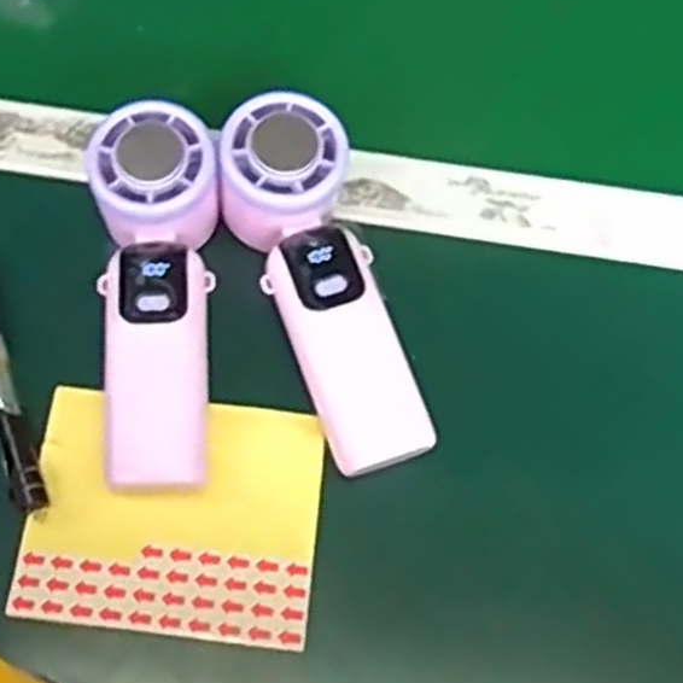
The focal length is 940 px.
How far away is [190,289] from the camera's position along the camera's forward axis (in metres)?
0.398

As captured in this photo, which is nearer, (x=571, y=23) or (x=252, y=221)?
(x=252, y=221)

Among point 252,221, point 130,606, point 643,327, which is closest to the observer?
point 130,606

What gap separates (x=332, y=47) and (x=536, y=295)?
47.1 centimetres

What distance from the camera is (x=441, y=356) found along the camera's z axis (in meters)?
0.495

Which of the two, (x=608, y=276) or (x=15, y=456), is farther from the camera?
(x=608, y=276)

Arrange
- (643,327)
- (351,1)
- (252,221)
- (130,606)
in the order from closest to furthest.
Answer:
(130,606), (252,221), (643,327), (351,1)

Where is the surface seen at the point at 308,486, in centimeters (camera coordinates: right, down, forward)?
(-1.4, 6.2, 39.9)

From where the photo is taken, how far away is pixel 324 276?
403 mm

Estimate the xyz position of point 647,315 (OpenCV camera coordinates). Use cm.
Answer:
(14.5, -1.2, 46.5)

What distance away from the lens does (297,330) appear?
0.408 metres

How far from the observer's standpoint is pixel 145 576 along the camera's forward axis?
377 mm

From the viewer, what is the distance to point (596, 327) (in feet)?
1.555

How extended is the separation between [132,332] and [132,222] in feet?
0.161

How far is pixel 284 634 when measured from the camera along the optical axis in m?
0.372

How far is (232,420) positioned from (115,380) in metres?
0.054

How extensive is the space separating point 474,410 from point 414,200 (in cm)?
11.4

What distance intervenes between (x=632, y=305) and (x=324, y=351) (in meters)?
0.160

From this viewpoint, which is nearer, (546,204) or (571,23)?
(546,204)

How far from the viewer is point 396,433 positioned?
396mm

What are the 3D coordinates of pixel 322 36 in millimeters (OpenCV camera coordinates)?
(-18, -279, 867)

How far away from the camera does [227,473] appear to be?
399mm

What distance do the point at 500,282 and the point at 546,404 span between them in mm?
66
